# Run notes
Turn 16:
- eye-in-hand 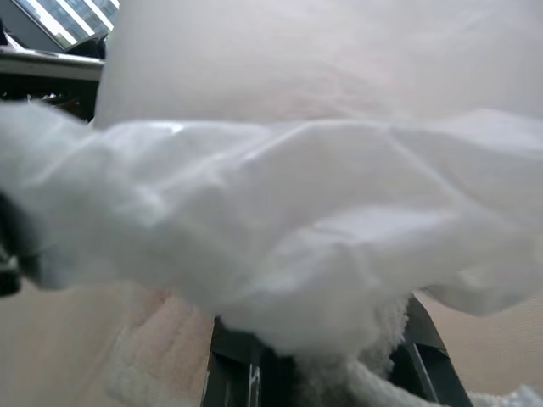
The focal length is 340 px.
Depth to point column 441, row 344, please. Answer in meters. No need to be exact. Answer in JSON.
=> {"answer_m": 0.06}
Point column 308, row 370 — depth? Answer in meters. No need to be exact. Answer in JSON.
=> {"answer_m": 0.06}
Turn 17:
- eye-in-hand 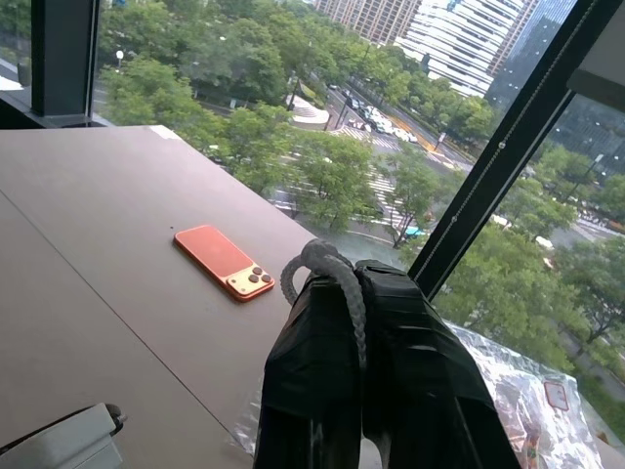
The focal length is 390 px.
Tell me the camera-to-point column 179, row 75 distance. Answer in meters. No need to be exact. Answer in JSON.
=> {"answer_m": 1.16}
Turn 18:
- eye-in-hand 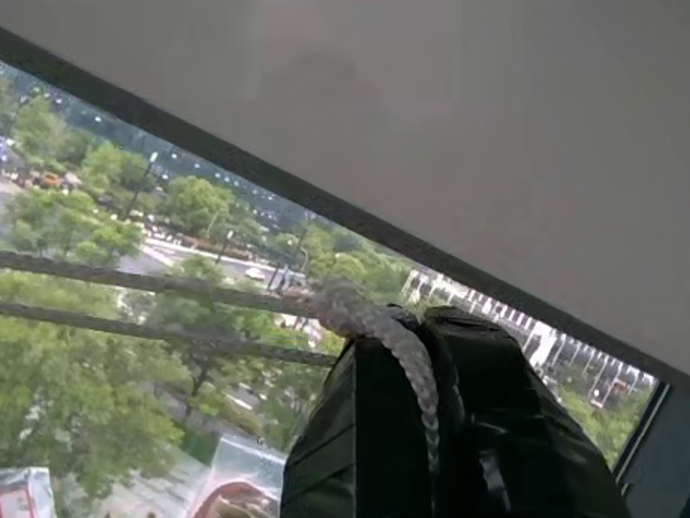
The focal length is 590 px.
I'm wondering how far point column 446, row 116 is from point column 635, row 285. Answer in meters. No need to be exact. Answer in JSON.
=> {"answer_m": 0.34}
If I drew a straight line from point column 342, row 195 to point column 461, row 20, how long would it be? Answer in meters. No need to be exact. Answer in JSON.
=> {"answer_m": 0.20}
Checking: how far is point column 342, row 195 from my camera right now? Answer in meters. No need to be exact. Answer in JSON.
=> {"answer_m": 0.57}
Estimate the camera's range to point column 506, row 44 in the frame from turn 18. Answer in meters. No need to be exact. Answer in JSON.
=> {"answer_m": 0.59}
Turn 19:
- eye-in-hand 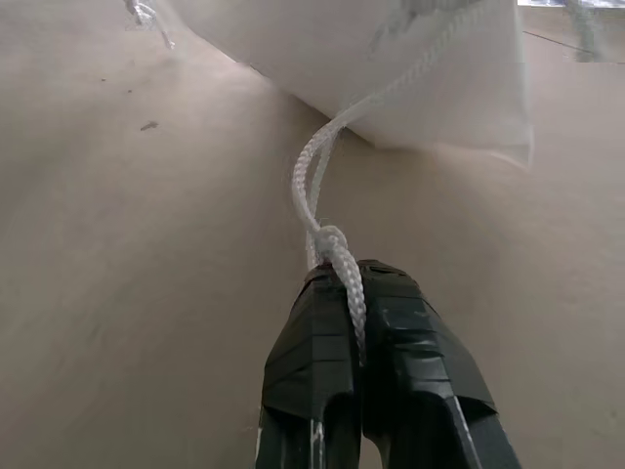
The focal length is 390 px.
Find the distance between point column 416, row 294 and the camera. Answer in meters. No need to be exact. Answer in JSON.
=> {"answer_m": 0.07}
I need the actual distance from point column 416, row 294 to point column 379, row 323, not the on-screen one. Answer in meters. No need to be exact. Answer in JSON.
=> {"answer_m": 0.01}
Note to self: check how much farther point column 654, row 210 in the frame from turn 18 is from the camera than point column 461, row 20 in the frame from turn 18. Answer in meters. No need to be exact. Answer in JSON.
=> {"answer_m": 0.14}
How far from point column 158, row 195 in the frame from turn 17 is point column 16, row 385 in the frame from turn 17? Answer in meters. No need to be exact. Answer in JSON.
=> {"answer_m": 0.38}
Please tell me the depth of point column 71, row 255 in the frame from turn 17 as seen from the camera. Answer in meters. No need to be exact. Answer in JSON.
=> {"answer_m": 0.44}
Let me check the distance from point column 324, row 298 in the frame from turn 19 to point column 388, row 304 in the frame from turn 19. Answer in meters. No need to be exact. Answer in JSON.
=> {"answer_m": 0.01}
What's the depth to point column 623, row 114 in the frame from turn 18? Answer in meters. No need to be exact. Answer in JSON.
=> {"answer_m": 0.66}
